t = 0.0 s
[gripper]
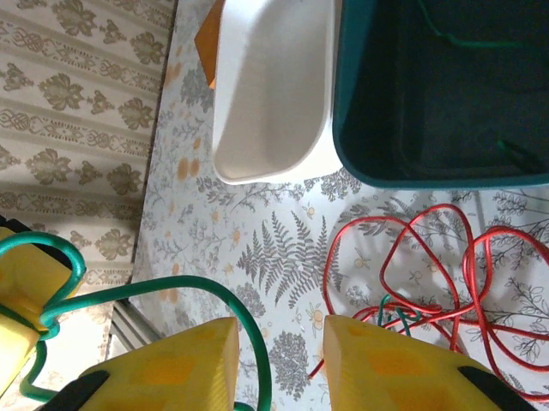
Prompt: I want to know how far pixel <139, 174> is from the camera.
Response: 726 millimeters.

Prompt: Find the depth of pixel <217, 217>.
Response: 458 millimeters.

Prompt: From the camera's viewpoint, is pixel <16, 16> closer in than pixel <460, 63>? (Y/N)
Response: N.

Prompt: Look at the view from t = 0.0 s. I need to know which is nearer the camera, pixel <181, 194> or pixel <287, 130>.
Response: Pixel <287, 130>.

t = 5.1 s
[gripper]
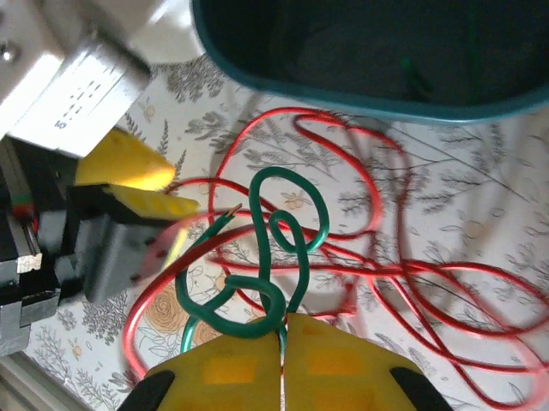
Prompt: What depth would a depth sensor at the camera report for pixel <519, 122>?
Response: 159 millimeters.

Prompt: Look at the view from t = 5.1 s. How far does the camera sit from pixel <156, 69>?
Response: 240 millimeters.

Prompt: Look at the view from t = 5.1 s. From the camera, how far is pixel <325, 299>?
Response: 195 millimeters.

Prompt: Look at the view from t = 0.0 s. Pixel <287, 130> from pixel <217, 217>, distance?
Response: 161 millimeters.

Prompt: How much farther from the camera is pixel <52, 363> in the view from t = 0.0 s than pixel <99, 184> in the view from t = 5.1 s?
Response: 513 millimeters.

